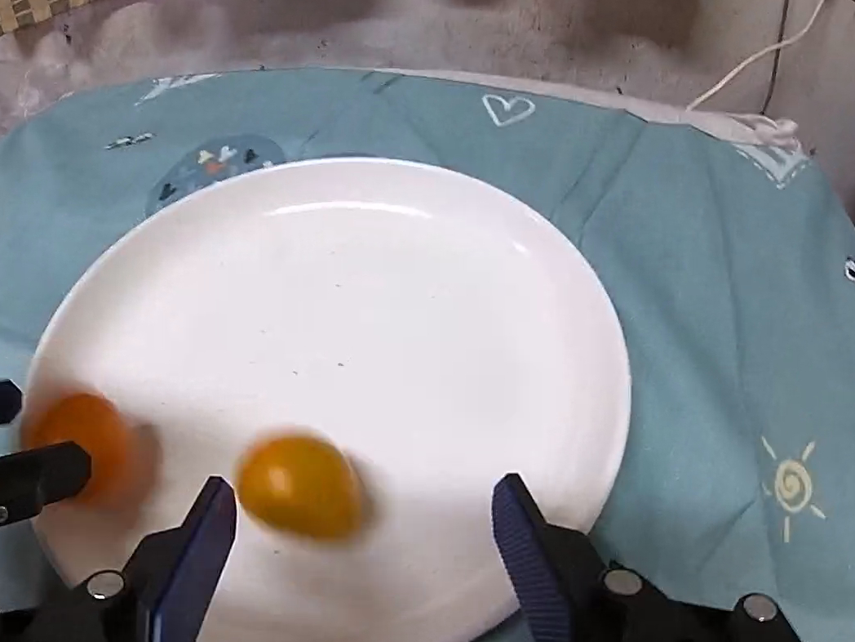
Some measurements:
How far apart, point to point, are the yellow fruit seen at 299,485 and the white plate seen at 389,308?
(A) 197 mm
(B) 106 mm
(B) 106 mm
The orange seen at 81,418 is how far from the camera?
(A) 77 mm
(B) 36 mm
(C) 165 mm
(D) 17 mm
(C) 165 mm
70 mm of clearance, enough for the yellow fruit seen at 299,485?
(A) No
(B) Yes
(B) Yes
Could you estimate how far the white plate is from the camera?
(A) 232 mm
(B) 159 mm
(A) 232 mm
